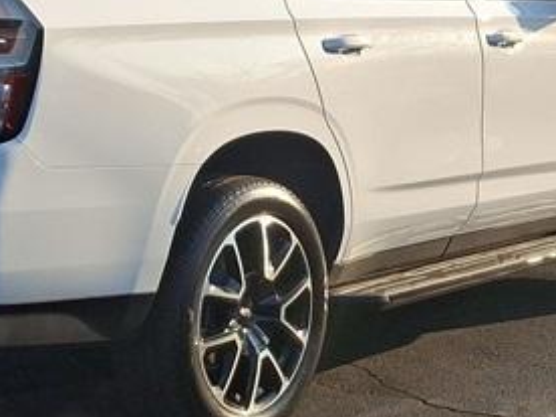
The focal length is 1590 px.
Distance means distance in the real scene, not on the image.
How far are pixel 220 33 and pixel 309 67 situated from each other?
39 centimetres

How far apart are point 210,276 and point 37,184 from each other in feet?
2.53

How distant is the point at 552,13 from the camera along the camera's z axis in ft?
20.2

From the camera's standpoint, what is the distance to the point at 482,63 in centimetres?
570

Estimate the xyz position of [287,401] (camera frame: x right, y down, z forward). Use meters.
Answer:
(0.03, 0.60, 4.99)

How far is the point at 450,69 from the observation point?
18.1ft

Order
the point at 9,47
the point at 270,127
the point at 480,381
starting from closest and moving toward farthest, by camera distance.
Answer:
the point at 9,47
the point at 270,127
the point at 480,381

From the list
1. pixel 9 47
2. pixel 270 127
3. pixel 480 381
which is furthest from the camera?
pixel 480 381

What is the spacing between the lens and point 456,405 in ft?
17.7

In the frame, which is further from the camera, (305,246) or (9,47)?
(305,246)

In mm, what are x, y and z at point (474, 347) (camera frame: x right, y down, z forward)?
(742, 526, 6147)

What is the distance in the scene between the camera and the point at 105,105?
425 cm

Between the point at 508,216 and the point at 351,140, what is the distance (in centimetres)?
114

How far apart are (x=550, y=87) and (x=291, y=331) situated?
1.72 metres

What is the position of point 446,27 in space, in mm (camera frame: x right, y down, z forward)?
(580, -628, 5544)

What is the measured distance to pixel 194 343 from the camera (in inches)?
181

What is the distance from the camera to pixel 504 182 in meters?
5.91

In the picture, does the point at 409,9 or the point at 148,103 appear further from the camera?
the point at 409,9

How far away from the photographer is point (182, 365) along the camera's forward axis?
457 cm

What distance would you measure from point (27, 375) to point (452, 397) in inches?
57.5

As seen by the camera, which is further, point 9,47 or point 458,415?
point 458,415

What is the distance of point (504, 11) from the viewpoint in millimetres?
5891

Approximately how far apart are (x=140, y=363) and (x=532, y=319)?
2.48 metres
